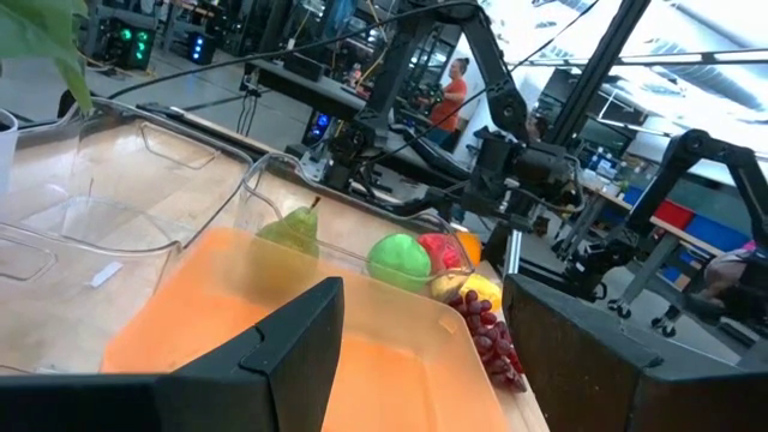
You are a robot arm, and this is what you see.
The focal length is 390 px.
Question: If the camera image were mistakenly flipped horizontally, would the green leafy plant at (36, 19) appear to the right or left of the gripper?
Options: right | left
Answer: right

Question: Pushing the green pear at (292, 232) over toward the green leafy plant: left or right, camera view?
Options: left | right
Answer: left

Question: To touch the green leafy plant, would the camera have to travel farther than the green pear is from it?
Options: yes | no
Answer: no

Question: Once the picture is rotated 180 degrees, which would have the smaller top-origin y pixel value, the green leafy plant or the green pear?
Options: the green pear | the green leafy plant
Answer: the green pear

